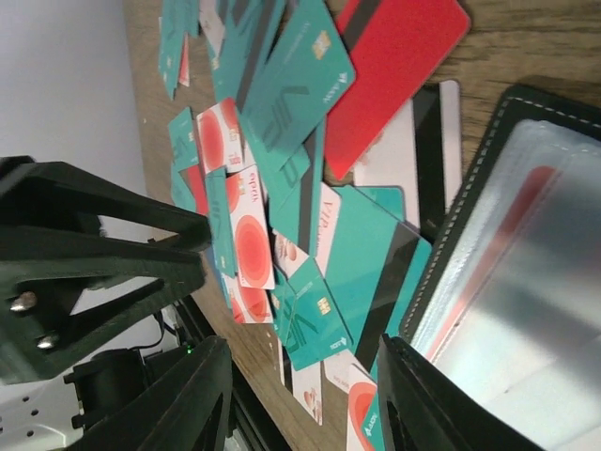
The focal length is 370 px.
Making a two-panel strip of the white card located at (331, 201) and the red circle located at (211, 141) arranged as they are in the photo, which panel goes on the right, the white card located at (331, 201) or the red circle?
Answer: the white card
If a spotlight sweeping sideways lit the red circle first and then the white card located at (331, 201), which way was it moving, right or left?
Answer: right
